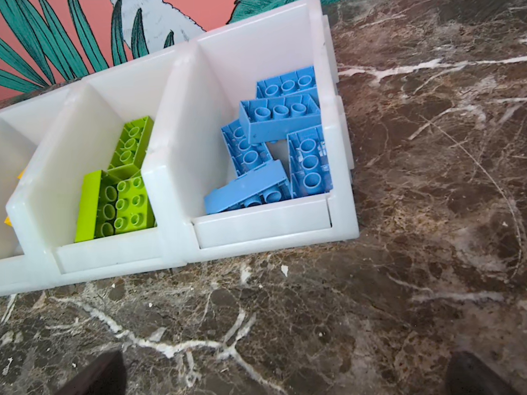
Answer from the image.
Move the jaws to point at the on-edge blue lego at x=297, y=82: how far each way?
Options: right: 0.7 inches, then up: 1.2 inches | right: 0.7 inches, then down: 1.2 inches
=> right: 0.7 inches, then up: 1.2 inches
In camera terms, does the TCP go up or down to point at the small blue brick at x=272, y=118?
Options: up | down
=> up
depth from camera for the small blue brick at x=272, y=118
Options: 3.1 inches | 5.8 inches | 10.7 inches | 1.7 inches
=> 10.7 inches
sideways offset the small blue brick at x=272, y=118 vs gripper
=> left: 0.2 inches
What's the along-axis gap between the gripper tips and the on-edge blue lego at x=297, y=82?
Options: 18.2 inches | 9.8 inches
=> 9.8 inches
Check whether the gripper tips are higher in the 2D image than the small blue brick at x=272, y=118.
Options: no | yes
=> no
